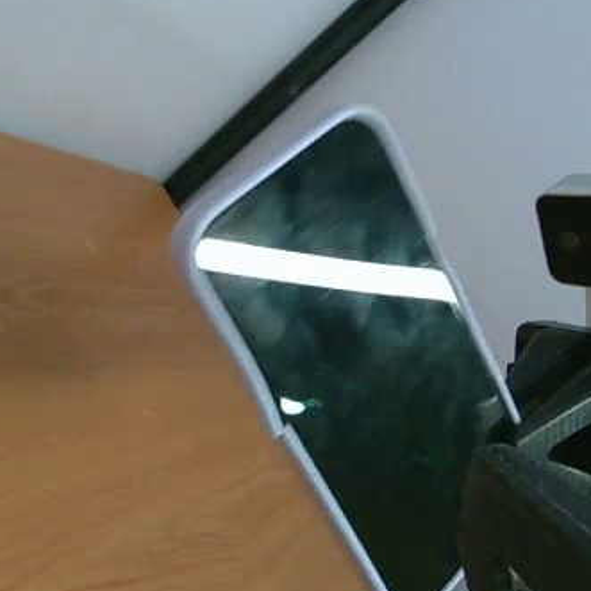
aim check on the phone near (313,263), tolerance 0.8 inches -> No
If I'm looking through this camera, how far away is the phone near (313,263)? Reply in plain English. -> Estimated at 7.4 inches.
